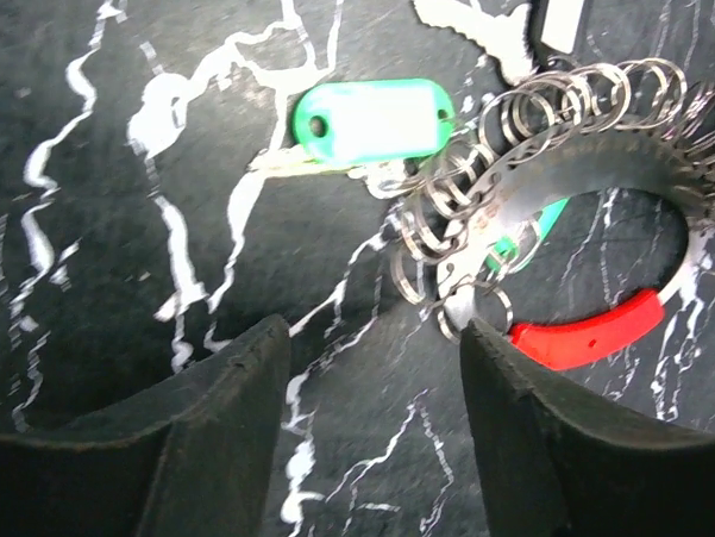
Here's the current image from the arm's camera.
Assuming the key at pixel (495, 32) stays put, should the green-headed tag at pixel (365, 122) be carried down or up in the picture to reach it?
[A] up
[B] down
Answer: A
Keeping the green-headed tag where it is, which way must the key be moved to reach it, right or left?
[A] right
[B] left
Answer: B
